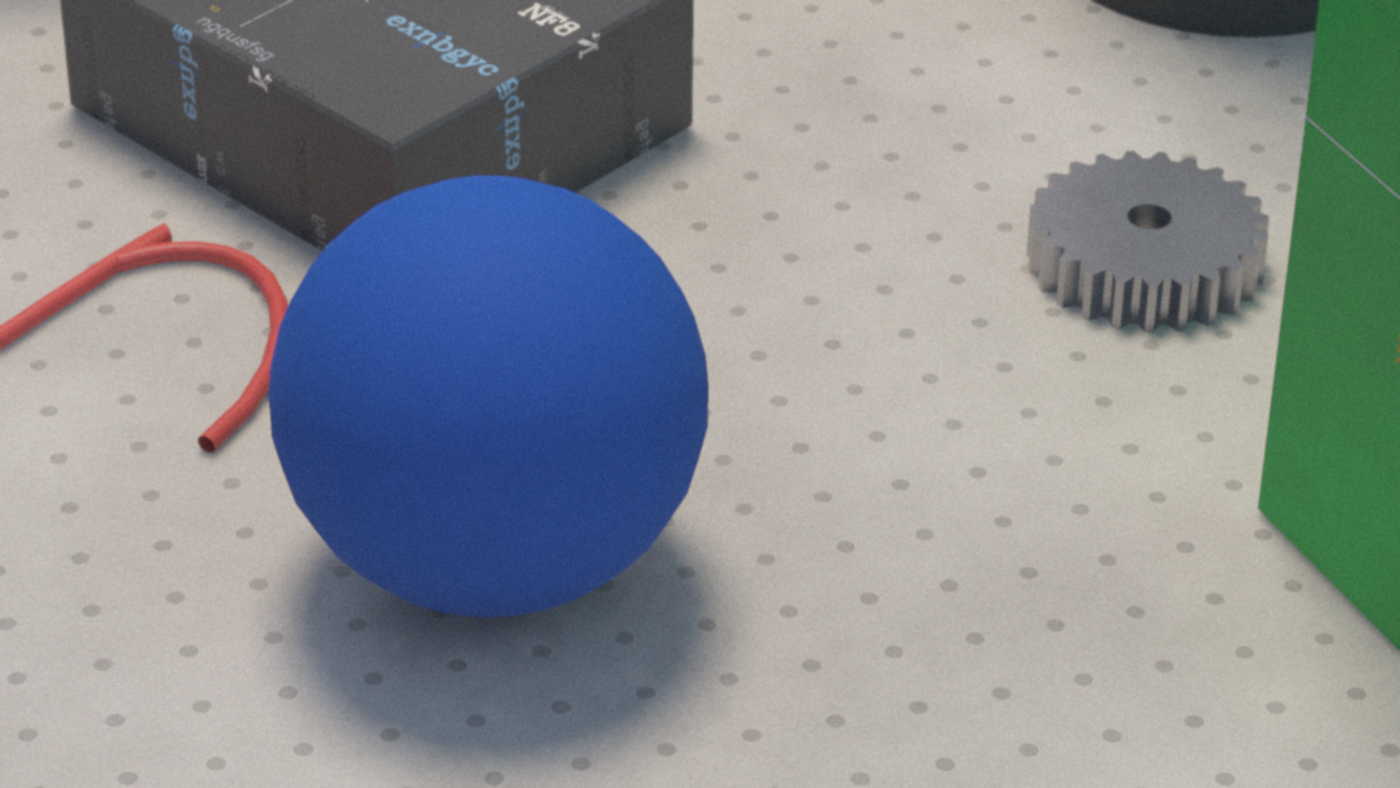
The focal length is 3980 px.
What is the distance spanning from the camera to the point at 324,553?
2.055 ft

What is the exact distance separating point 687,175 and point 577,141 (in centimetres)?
2.4

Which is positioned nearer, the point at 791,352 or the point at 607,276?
the point at 607,276

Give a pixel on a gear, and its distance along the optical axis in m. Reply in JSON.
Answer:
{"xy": [1147, 241], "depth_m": 0.680}

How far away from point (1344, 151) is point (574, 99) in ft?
0.526

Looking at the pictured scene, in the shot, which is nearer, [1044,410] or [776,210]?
[1044,410]

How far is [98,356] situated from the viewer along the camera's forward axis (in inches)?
26.26

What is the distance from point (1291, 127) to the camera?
2.384 ft

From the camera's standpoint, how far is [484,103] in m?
0.675

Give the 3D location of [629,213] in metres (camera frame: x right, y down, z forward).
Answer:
(-0.012, -0.032, 0.702)

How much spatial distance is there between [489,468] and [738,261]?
129 millimetres

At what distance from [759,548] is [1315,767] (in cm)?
9.6

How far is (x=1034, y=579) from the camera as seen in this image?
62.3 centimetres

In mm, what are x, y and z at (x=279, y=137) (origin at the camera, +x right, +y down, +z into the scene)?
(-72, -44, 684)

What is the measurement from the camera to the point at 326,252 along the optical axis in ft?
1.954

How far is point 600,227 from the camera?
23.23 inches

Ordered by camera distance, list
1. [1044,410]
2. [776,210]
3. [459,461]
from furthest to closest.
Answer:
[776,210]
[1044,410]
[459,461]

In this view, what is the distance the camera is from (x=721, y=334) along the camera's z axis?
0.674m
